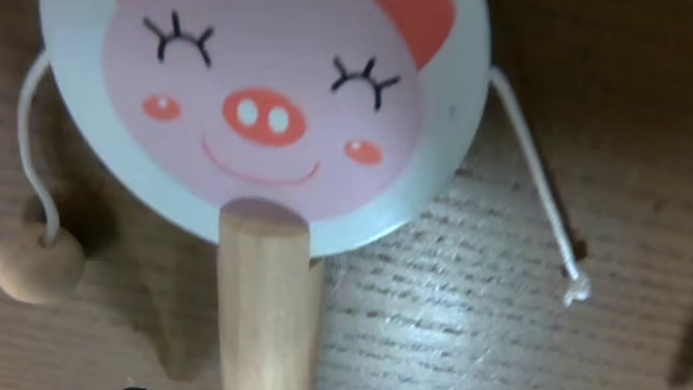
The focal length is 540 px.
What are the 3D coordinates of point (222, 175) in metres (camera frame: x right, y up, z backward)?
(-0.015, 0.002, -0.069)

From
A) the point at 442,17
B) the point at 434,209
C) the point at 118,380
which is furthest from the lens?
the point at 118,380

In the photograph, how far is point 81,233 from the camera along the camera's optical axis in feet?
0.297

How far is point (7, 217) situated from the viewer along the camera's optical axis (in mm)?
91

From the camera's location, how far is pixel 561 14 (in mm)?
64

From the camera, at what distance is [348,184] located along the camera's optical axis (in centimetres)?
6.7

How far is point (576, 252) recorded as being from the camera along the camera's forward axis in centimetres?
8.1

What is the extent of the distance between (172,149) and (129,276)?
0.117ft

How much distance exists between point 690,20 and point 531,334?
0.055 meters

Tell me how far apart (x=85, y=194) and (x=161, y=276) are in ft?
0.058

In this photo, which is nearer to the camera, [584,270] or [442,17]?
[442,17]

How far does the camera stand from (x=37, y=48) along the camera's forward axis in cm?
7.6

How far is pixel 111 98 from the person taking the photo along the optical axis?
6.7 cm

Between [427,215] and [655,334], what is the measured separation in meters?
0.047

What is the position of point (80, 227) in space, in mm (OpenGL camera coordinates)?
(-42, -5, -90)

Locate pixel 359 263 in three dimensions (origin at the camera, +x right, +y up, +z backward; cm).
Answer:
(0.2, -1.1, -8.7)

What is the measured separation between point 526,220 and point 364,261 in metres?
0.026

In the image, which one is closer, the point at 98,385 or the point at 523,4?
the point at 523,4

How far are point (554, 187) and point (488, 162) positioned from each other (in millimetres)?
11

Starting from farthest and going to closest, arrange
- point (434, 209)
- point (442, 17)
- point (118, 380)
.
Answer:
point (118, 380) > point (434, 209) > point (442, 17)

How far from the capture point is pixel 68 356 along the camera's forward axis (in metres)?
0.107

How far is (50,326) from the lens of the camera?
0.338 feet

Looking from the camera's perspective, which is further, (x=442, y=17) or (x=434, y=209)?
(x=434, y=209)
